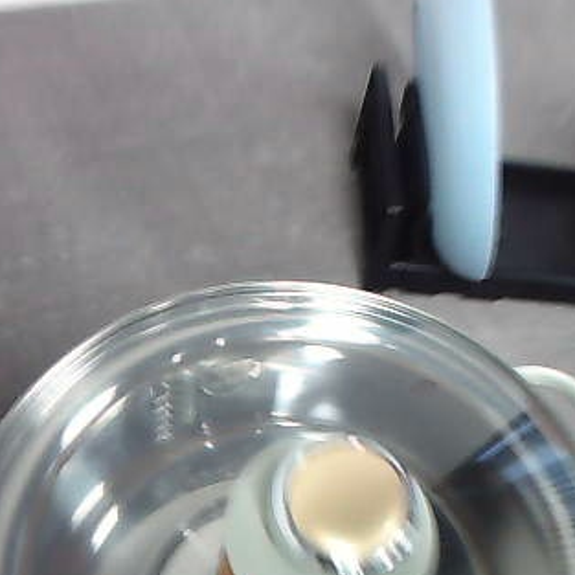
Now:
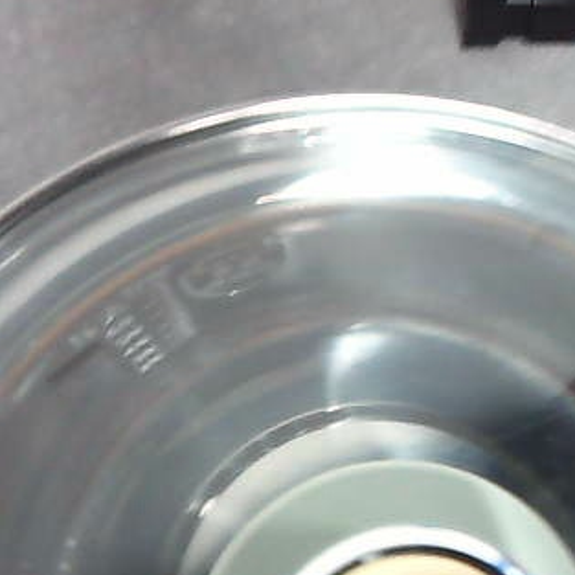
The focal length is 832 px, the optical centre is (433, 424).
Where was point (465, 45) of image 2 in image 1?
[363, 289]
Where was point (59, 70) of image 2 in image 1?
[94, 278]
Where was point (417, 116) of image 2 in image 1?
[345, 299]
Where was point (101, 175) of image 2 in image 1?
[180, 308]
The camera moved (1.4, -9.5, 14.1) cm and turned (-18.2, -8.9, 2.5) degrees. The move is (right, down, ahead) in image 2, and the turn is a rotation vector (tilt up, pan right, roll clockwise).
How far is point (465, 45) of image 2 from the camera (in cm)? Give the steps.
In image 1: (363, 289)
Lens distortion: small
With the camera's turn undone = (363, 289) rotated by (18.2, 8.9, -2.5) degrees = (480, -7)
Shift in y = -7 - 45 = -52 px
Pixels from centre = -7 - 424 = -431 px
Depth = (focal length * move down - pixels from centre * move ahead) / shift = (832 * (-9.5) - (-431) * 14.1) / (-52) = (-7904 - (-6077.1)) / (-52) = -1826.9 / (-52) = 35.1 cm
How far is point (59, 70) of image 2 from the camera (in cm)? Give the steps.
In image 1: (94, 278)
Lens distortion: small
With the camera's turn undone = (94, 278) rotated by (18.2, 8.9, -2.5) degrees = (197, 9)
Shift in x = 197 - 59 = 138 px
Pixels from centre = 197 - 433 = -236 px
Depth = (focal length * move right - pixels from centre * move ahead) / shift = (832 * 1.4 - (-236) * 14.1) / 138 = (1164.8 - (-3327.6)) / 138 = 4492.4 / 138 = 32.6 cm
